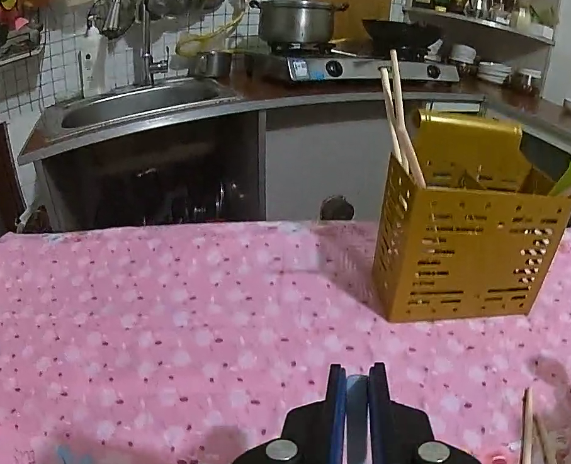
I need to know which is nearer the camera, the spot at pixel [561, 362] or the spot at pixel [552, 53].
The spot at pixel [561, 362] sits closer.
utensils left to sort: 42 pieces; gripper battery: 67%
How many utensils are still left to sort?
There are 42 pieces left to sort.
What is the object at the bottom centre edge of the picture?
It is a dark two-fingered gripper.
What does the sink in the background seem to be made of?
Shiny metal
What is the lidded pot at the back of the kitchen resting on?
The lidded pot is on the gas stove.
